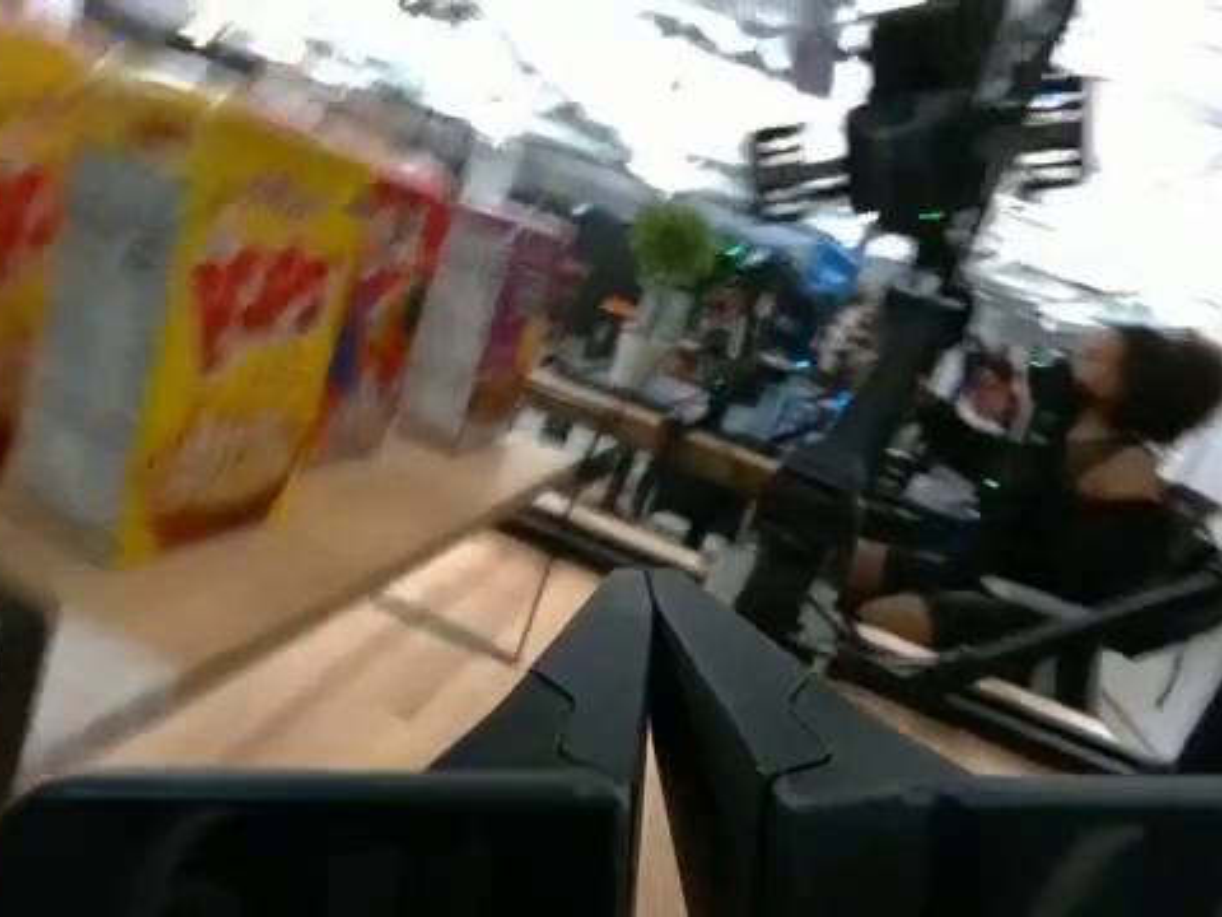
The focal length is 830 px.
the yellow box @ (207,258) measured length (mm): 120
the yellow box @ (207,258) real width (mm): 78
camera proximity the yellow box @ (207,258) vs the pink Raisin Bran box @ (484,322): yellow box
